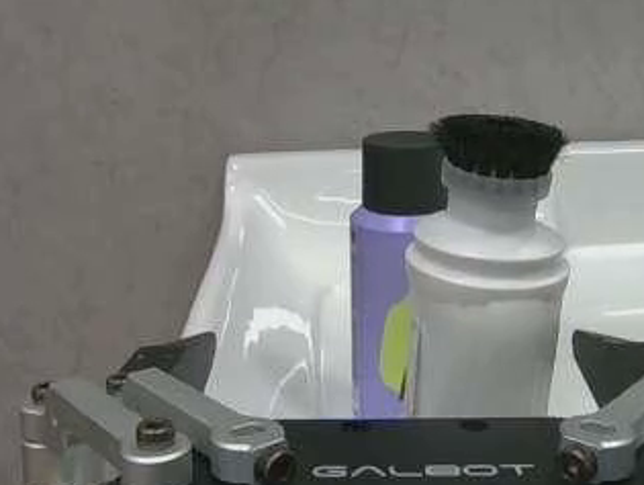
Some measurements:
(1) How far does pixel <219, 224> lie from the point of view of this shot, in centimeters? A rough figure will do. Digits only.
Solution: 55
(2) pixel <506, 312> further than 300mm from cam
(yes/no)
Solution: No.
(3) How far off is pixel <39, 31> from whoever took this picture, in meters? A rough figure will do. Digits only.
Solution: 0.51
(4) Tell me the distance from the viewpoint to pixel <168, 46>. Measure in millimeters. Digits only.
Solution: 513
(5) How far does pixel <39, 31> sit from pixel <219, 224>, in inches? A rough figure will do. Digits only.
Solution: 7
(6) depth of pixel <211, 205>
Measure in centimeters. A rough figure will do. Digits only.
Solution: 55
